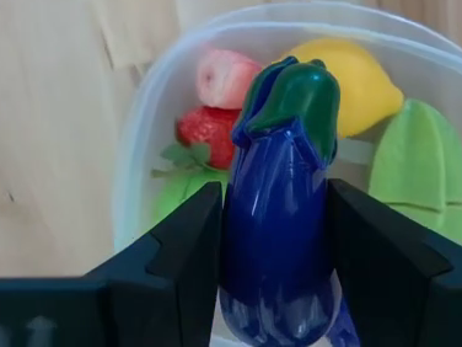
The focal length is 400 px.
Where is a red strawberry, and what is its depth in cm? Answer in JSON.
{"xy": [205, 124], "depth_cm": 17.7}
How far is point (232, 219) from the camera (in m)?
0.09
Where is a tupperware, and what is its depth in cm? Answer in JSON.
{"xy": [433, 57], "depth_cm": 16.1}
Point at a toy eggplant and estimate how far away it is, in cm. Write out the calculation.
Location: (279, 295)
Opposite edges: (226, 201), (323, 201)
Apparent span = 323 - 226 = 97 px
Physical span: about 2.3 cm
Distance = focal length * physical span / apparent span = 400 * 2.3 / 97 = 9.5 cm
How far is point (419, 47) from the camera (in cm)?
15.7
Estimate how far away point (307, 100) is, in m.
0.09
